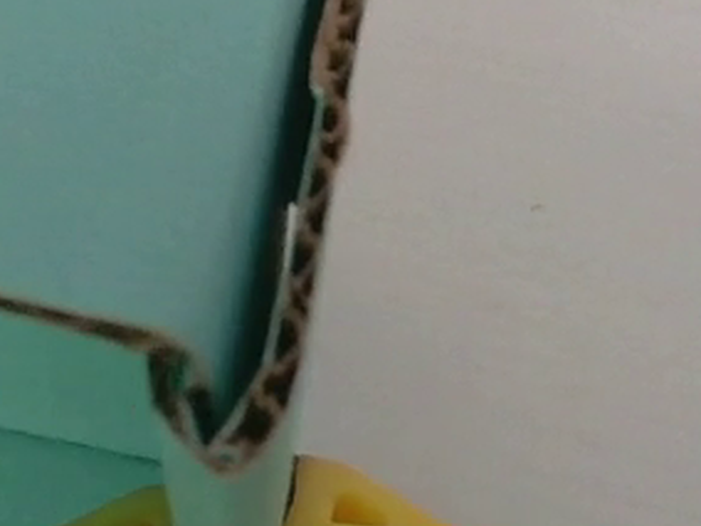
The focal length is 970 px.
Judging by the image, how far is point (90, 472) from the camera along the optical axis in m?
0.132

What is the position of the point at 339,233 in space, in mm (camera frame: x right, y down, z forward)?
(-2, -5, 146)

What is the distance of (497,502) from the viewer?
140 millimetres

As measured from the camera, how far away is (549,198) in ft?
0.479

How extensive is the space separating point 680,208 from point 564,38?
0.099ft

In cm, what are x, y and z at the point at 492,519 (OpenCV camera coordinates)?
(1.9, 3.5, 14.0)

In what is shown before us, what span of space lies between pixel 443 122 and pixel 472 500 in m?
0.055

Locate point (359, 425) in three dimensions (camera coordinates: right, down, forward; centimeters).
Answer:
(0.1, 2.3, 14.2)

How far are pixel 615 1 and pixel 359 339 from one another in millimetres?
65

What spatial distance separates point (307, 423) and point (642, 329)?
0.049 metres

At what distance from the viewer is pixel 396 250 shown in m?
0.145

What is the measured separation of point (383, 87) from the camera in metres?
0.149

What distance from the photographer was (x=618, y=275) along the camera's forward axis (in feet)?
0.473

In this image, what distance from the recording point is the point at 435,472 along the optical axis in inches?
5.54

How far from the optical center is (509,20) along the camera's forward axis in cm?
15.0

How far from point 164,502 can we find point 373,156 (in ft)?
0.242

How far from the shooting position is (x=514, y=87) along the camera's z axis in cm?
14.9
